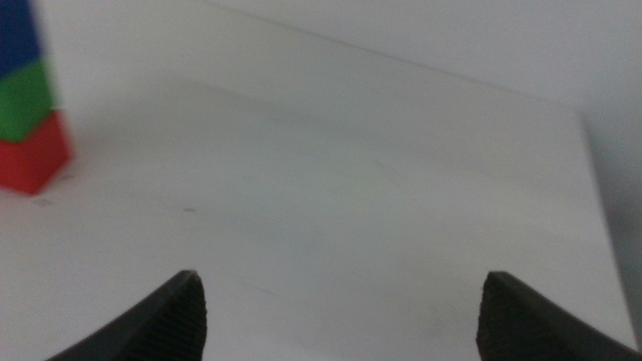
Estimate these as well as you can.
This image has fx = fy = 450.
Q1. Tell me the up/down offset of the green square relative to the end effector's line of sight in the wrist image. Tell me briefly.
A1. About 1.6 cm up.

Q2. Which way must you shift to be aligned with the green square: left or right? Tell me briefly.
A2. Looks like left.

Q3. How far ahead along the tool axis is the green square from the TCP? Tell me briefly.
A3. Around 22.2 cm forward.

